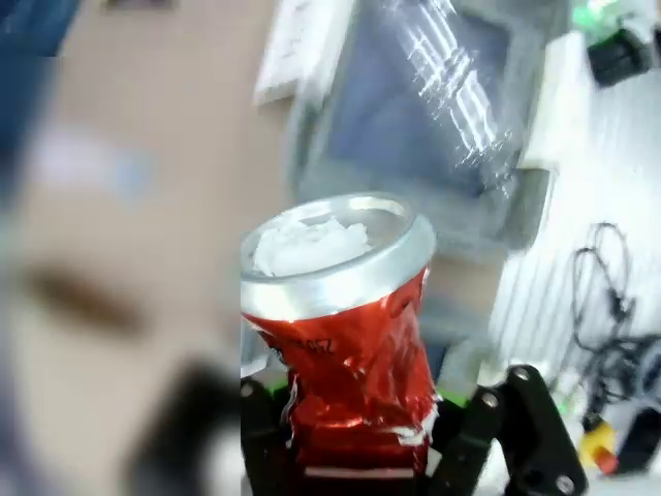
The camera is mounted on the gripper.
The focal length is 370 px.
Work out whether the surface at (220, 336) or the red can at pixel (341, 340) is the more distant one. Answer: The surface at (220, 336).
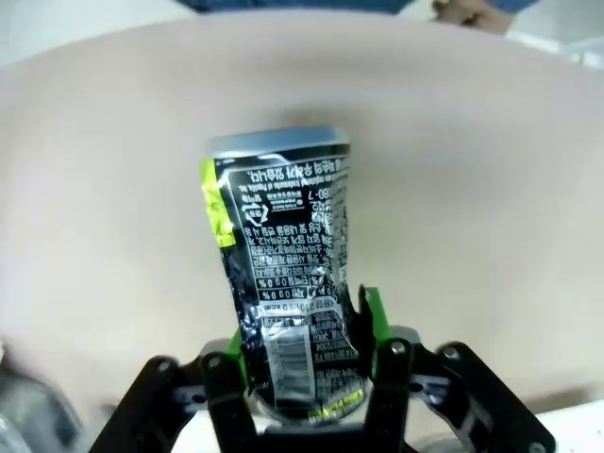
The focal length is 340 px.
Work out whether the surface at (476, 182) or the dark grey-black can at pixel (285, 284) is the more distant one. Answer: The surface at (476, 182).
